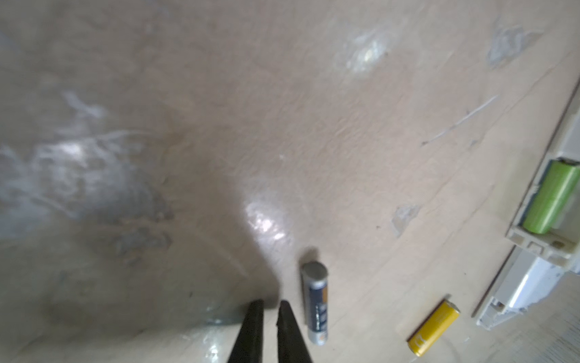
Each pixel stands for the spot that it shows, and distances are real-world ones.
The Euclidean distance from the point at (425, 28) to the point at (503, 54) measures 42 mm.
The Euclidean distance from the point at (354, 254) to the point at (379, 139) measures 50 mm.
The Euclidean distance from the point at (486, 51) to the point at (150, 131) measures 113 mm.
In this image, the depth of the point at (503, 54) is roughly 92 mm.
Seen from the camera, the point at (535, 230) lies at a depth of 152 mm.
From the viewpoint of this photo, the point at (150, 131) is 52 mm away.
